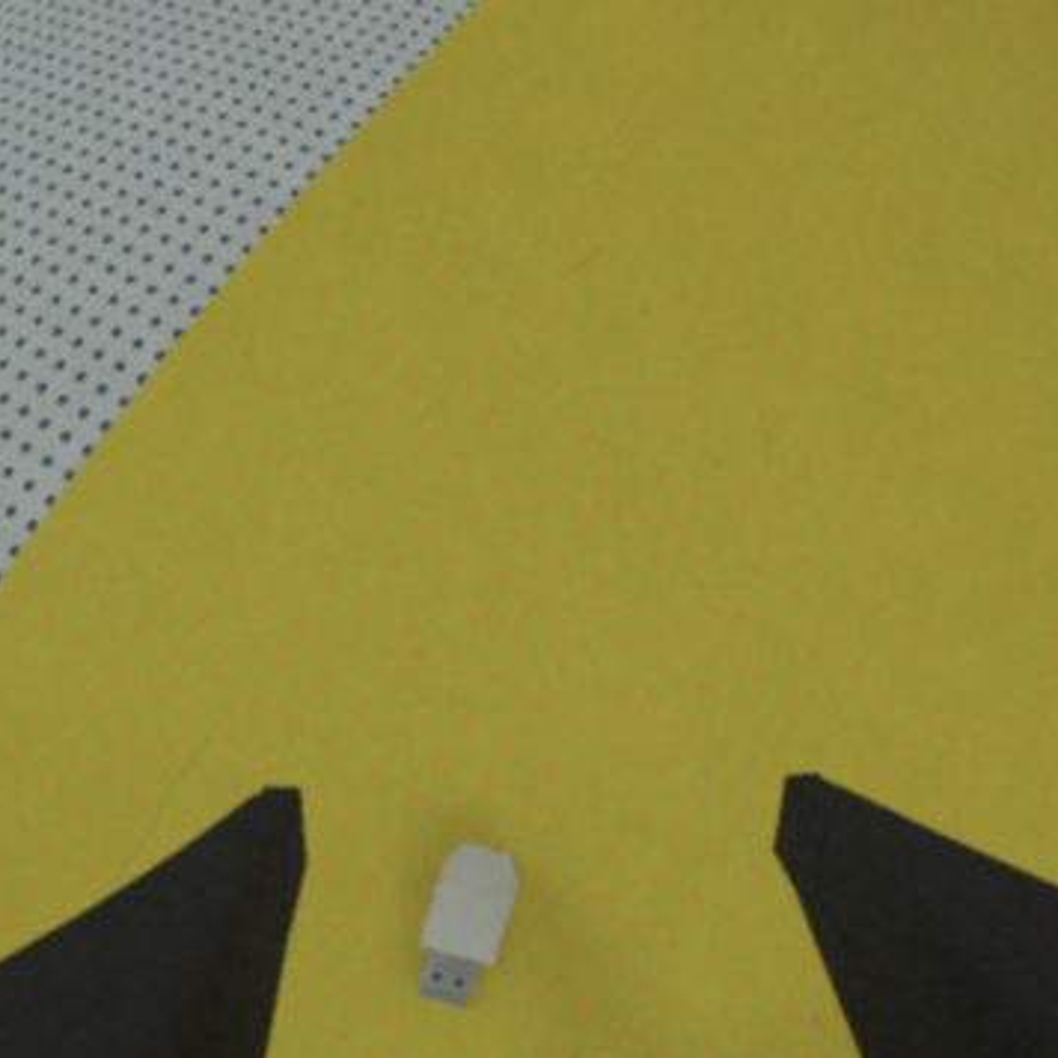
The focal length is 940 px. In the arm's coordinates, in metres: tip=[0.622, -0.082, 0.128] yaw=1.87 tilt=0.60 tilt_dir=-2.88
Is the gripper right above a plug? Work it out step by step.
Plug: at (465, 922)
Spot straight below the gripper: (499, 844)
Offset right in the image ≈ -0.009 m
Offset up in the image ≈ -0.018 m
Image right, in the arm's axes = (cos(yaw), sin(yaw)) = (cos(1.87), sin(1.87)) = (-0.295, 0.956)
Image up, in the arm's axes = (-sin(yaw), cos(yaw)) = (-0.956, -0.295)
Move = offset right · image right + offset up · image up = -0.009 · (-0.295, 0.956) + (-0.018) · (-0.956, -0.295) = (0.020, -0.003) m
Target = tip + move = (0.622, -0.082) + (0.020, -0.003) = (0.642, -0.085) m
Distance to move = √(0.020² + (-0.003)²) = 0.02022 m
Lined up (within 0.02 m)? 0.02022 ≥ 0.02, so no
